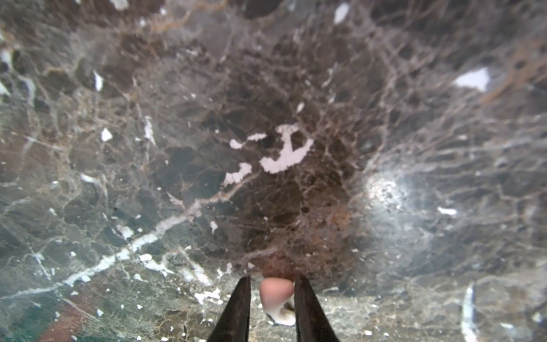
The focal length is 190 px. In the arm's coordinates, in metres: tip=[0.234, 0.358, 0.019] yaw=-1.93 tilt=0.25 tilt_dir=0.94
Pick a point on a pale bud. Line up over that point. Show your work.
Pale bud: pixel (276, 298)
Where the gripper would land: (270, 283)
Offset right in the picture ~ 0.004 m
Offset up in the picture ~ -0.007 m
Picture right, in the arm's axes = (cos(yaw), sin(yaw)) = (cos(-1.93), sin(-1.93)) = (-0.352, -0.936)
Picture up, in the arm's axes = (-sin(yaw), cos(yaw)) = (0.936, -0.352)
Move = offset right * picture right + offset up * picture up = 0.004 * (-0.352, -0.936) + (-0.007) * (0.936, -0.352) = (-0.008, -0.001) m
Goal = tip + move = (0.234, 0.358) + (-0.008, -0.001) = (0.226, 0.357) m
Distance to move = sqrt((-0.008)**2 + (-0.001)**2) = 0.008 m
Already lined up (within 0.02 m)? 0.008 < 0.02, so yes
